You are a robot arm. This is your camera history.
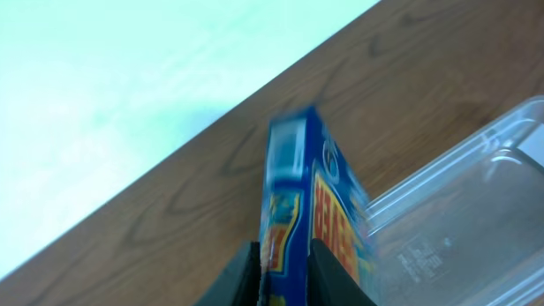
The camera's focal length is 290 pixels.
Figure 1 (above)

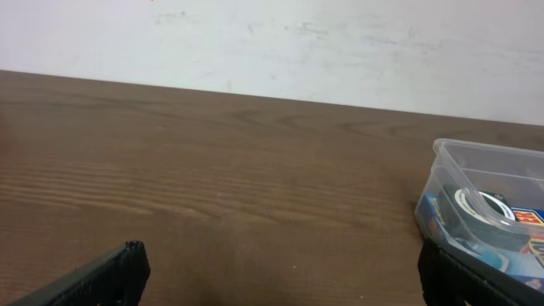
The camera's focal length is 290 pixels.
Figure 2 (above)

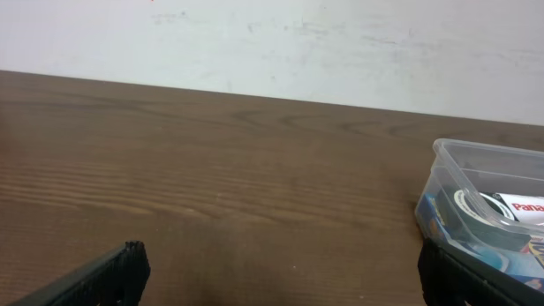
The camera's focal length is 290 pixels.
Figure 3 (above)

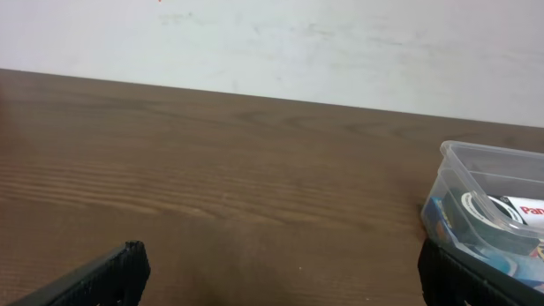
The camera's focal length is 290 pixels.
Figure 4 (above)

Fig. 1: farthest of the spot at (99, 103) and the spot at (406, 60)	The spot at (406, 60)
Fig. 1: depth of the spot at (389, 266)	34.6 centimetres
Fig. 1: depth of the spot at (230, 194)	45.9 centimetres
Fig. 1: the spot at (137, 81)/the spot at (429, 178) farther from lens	The spot at (137, 81)
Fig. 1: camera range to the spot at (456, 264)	32.5 centimetres
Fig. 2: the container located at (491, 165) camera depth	32.2 centimetres
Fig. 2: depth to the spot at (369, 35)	53.5 centimetres
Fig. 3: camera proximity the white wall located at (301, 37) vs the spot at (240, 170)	The spot at (240, 170)
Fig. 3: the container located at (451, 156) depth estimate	28.6 centimetres
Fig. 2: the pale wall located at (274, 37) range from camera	53.8 centimetres
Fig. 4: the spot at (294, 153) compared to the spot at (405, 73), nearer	The spot at (294, 153)
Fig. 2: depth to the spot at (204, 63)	56.5 centimetres
